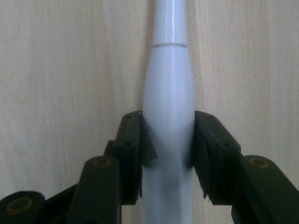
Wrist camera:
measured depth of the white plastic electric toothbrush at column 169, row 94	80 mm
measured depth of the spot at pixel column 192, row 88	84 mm
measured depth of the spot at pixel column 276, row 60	113 mm
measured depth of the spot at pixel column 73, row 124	113 mm
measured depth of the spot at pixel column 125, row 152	70 mm
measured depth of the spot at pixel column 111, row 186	58 mm
